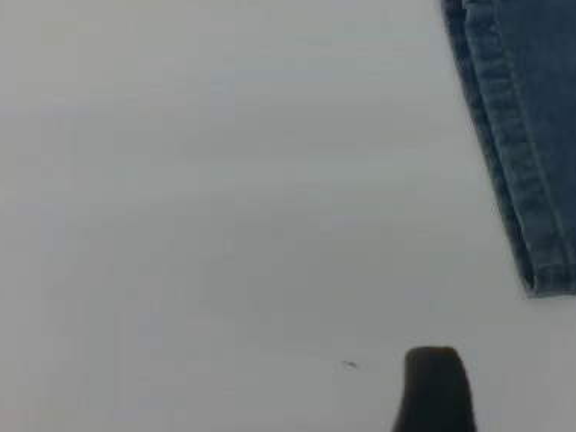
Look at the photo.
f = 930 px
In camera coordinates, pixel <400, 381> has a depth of 0.400 m.
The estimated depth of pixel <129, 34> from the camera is 0.471 m.
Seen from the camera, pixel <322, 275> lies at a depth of 0.424 m.
